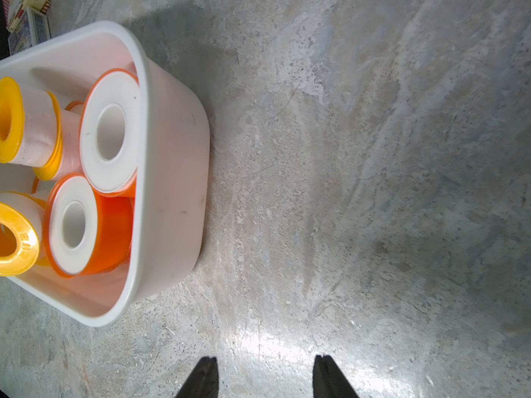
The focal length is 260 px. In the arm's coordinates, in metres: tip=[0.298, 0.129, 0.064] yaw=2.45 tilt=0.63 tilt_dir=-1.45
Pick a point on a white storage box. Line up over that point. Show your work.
White storage box: at (61, 67)
Where the gripper would land: (311, 312)
Gap right in the picture ≈ -0.173 m
Gap up in the picture ≈ 0.150 m
Picture right, in the arm's axes = (cos(yaw), sin(yaw)) = (cos(2.45), sin(2.45)) = (-0.770, 0.638)
Picture up, in the arm's axes = (-sin(yaw), cos(yaw)) = (-0.638, -0.770)
Move = gap right · picture right + gap up · picture up = -0.173 · (-0.770, 0.638) + 0.150 · (-0.638, -0.770) = (0.038, -0.226) m
Goal = tip + move = (0.298, 0.129) + (0.038, -0.226) = (0.336, -0.097) m
Length of the move = √(0.038² + (-0.226)²) = 0.229 m
Lined up before the move (within 0.02 m)? 0.229 ≥ 0.02, so no
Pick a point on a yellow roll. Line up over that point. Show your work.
Yellow roll: at (1, 221)
Where the gripper would land: (311, 312)
Gap right in the picture ≈ -0.236 m
Gap up in the picture ≈ 0.046 m
Picture right, in the arm's axes = (cos(yaw), sin(yaw)) = (cos(2.45), sin(2.45)) = (-0.770, 0.638)
Picture up, in the arm's axes = (-sin(yaw), cos(yaw)) = (-0.638, -0.770)
Move = gap right · picture right + gap up · picture up = -0.236 · (-0.770, 0.638) + 0.046 · (-0.638, -0.770) = (0.152, -0.186) m
Goal = tip + move = (0.298, 0.129) + (0.152, -0.186) = (0.450, -0.057) m
Length of the move = √(0.152² + (-0.186)²) = 0.240 m
Lined up before the move (within 0.02 m)? 0.240 ≥ 0.02, so no
